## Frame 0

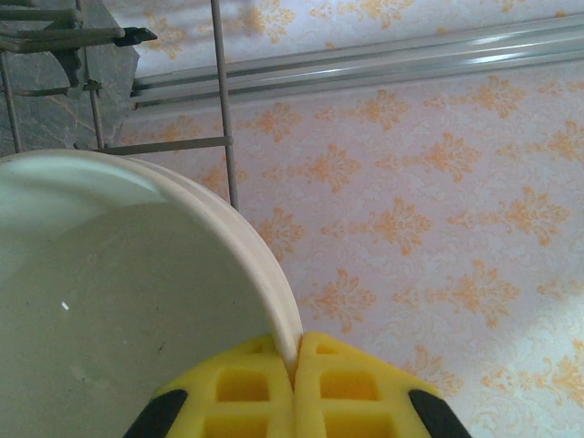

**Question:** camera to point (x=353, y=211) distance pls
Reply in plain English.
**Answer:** From the viewpoint of this photo, point (x=353, y=211) is 14.4 inches away.

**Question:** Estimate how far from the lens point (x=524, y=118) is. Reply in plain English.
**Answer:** The depth at point (x=524, y=118) is 14.8 inches.

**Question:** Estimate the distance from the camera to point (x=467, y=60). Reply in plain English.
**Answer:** The camera sees point (x=467, y=60) at a depth of 15.6 inches.

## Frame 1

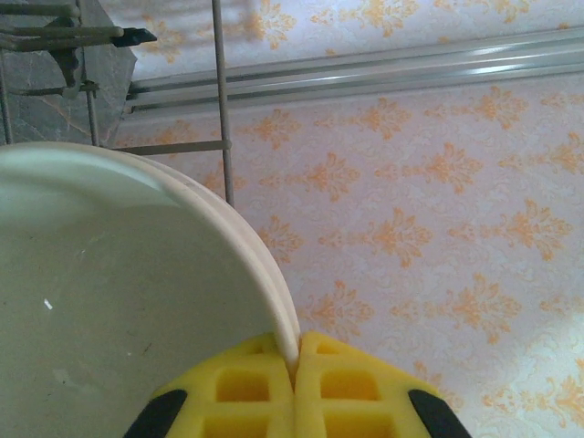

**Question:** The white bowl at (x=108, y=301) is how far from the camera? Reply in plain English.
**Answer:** From the viewpoint of this photo, the white bowl at (x=108, y=301) is 4.6 inches away.

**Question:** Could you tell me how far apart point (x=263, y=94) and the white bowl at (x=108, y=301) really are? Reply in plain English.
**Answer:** The 3D distance between point (x=263, y=94) and the white bowl at (x=108, y=301) comes to 13.8 inches.

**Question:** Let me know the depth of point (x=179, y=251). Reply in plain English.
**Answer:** In camera coordinates, point (x=179, y=251) has a depth of 4.3 inches.

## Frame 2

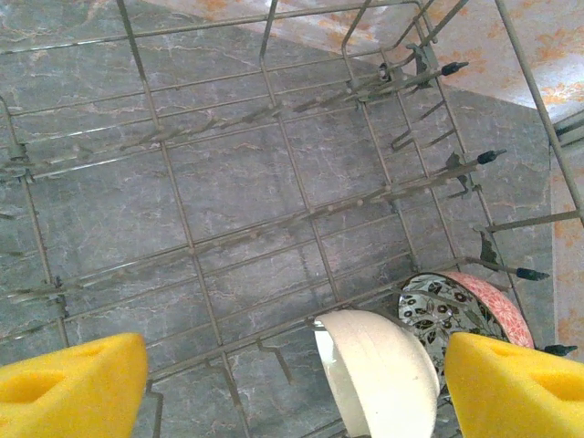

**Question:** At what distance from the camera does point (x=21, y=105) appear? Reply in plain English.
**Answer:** The depth of point (x=21, y=105) is 12.7 inches.

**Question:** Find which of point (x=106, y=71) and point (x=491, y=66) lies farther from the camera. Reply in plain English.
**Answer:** Of the two, point (x=106, y=71) and point (x=491, y=66), the farther is point (x=491, y=66).

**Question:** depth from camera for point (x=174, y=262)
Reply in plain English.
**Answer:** Relative to the camera, point (x=174, y=262) sits at a depth of 13.0 inches.

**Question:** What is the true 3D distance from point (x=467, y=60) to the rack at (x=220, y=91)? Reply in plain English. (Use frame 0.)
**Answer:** In the real scene, point (x=467, y=60) and the rack at (x=220, y=91) are separated by 11.3 inches, point to point.

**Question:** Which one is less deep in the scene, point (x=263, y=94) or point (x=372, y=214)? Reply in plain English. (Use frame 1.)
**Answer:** Checking point (x=263, y=94) against point (x=372, y=214), the one with less depth is point (x=372, y=214).

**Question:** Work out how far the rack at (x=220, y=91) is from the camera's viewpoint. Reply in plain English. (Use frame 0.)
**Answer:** Relative to the camera, the rack at (x=220, y=91) sits at a depth of 16.9 inches.

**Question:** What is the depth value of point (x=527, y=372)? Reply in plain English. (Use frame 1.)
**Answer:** Point (x=527, y=372) is at a depth of 11.0 inches.

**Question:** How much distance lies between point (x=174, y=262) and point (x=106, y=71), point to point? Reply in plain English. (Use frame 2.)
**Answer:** The direct distance between point (x=174, y=262) and point (x=106, y=71) works out to 7.8 inches.

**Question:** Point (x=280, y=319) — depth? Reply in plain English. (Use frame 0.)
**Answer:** Measured from the camera, point (x=280, y=319) is 2.9 inches away.

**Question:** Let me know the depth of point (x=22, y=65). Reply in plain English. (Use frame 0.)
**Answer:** The distance between the lens and point (x=22, y=65) is 10.2 inches.

